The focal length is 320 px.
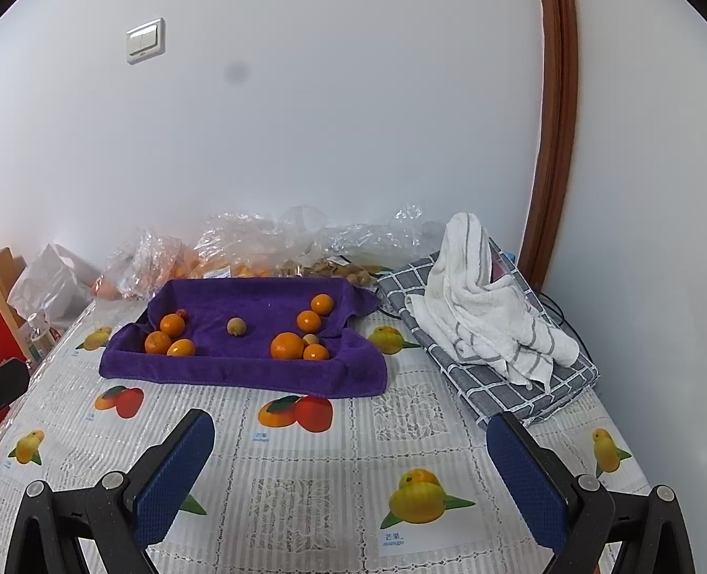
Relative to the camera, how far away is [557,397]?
1.059 feet

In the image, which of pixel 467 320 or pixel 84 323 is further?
pixel 84 323

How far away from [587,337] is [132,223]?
96.6cm

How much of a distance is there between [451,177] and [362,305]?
0.31 metres

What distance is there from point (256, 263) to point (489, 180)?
1.575 feet

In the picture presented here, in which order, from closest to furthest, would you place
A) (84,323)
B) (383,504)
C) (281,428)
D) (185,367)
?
(383,504) → (281,428) → (185,367) → (84,323)

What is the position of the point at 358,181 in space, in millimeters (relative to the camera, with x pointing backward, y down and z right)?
(-588, -199, 9)

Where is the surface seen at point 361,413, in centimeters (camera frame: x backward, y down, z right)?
(-33.6, 13.9, 0.9)

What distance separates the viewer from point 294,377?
0.36 m

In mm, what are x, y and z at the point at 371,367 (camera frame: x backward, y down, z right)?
(-364, 93, 21)

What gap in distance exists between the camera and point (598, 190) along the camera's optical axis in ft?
1.44

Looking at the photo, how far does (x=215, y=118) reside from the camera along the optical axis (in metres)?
0.51

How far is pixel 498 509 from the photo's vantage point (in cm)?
22.3

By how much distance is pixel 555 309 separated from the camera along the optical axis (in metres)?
0.58

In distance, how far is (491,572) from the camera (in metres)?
0.17

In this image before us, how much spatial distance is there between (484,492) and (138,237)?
2.302 feet

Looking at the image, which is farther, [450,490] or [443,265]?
[443,265]

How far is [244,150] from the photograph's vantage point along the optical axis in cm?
54.5

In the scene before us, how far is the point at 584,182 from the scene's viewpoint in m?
0.47

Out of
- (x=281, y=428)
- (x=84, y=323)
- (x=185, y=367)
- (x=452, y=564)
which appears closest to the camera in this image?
(x=452, y=564)

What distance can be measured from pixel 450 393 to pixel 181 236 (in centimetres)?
59.8

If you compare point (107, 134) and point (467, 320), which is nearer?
point (467, 320)

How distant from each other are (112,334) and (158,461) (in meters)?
0.52
